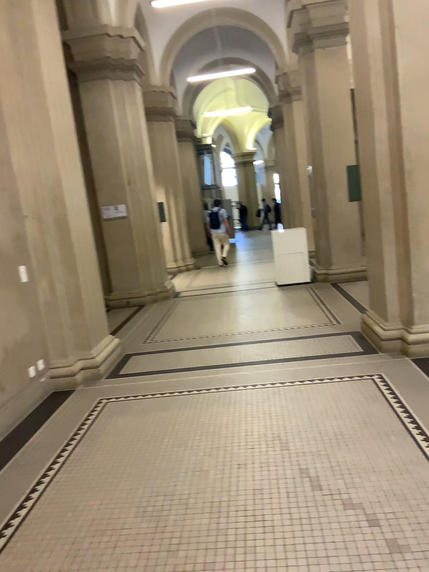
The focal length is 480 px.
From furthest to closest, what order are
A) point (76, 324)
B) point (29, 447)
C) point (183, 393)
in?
point (76, 324)
point (183, 393)
point (29, 447)

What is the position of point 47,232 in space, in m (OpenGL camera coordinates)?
(-1.58, 0.45, -4.51)

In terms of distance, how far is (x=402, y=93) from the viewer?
4.07m

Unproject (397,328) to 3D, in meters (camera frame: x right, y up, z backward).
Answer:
(1.72, -0.46, -4.46)

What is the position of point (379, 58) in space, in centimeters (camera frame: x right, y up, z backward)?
(145, 193, -414)

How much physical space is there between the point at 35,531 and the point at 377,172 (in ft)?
12.5

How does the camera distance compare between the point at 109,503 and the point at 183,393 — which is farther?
the point at 183,393

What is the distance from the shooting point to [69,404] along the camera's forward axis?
4.15 metres

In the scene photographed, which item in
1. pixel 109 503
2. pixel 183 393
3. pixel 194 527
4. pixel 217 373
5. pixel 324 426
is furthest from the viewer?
pixel 217 373

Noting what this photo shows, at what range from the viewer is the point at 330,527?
2240mm

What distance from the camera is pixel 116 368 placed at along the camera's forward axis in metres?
4.96

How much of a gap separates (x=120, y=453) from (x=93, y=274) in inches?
85.7

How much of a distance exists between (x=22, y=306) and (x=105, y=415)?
1.21 m

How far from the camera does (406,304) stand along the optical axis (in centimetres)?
442

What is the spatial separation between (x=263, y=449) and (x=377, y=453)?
0.68 metres

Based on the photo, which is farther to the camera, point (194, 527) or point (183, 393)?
point (183, 393)

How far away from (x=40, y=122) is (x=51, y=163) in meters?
0.37

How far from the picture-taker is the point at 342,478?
2.60m

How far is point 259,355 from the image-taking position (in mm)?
4836

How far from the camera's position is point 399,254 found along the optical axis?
4391mm

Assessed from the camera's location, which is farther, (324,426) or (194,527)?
(324,426)

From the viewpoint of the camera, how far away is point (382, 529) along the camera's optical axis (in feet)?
7.16

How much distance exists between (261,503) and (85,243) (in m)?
3.17
